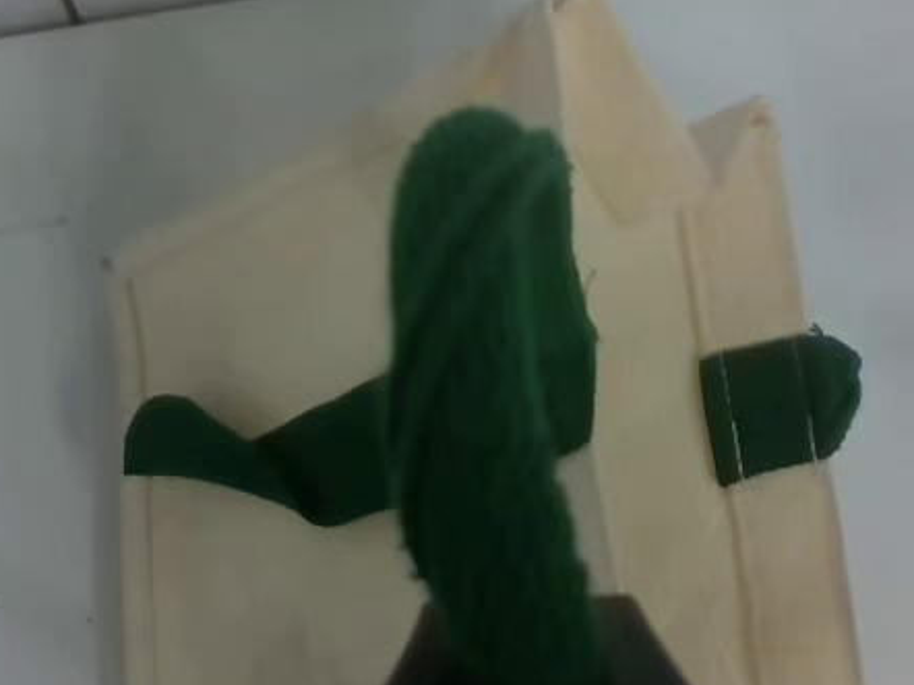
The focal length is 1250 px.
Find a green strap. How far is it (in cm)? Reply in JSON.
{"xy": [784, 396], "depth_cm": 46.2}
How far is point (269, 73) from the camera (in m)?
0.488
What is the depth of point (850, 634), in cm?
45.6
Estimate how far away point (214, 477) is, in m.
0.429
